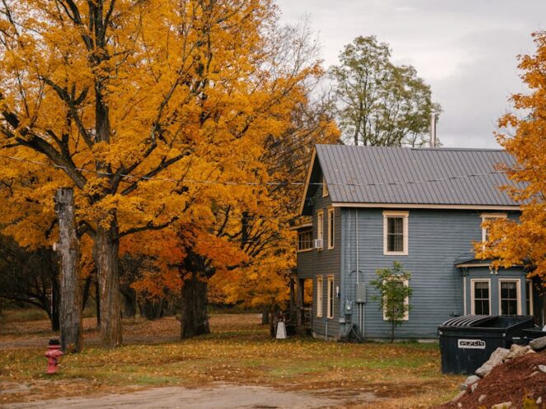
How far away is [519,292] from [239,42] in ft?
52.1

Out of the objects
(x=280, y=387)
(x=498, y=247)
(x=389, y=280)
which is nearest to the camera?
(x=280, y=387)

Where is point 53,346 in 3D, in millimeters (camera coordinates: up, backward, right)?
(-3341, -19754, -5159)

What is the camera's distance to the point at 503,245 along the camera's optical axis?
77.2 feet

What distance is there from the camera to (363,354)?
27537 millimetres

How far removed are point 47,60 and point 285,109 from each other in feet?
25.8

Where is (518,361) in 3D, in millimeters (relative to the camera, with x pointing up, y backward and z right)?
(-2526, -13303, 3935)

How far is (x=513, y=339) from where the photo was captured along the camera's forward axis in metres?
18.9

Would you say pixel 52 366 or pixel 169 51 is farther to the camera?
pixel 169 51

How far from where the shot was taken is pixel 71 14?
28.9 meters

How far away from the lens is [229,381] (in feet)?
62.2

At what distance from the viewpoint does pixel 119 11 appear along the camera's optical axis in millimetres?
27707

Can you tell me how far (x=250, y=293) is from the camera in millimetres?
45223

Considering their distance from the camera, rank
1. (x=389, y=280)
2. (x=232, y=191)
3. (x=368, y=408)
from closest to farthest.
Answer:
(x=368, y=408) → (x=232, y=191) → (x=389, y=280)

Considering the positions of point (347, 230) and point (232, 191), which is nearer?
point (232, 191)

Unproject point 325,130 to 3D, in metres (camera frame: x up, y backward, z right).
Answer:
(3.78, -42.55, 2.67)

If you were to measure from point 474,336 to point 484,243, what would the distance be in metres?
6.03

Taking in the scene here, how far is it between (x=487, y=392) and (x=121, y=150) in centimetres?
1640

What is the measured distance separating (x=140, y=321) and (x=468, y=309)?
105 ft

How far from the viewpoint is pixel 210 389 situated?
56.9 feet

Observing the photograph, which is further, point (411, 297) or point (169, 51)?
point (411, 297)

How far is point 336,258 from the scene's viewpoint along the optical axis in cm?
3604

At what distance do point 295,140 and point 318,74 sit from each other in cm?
1444
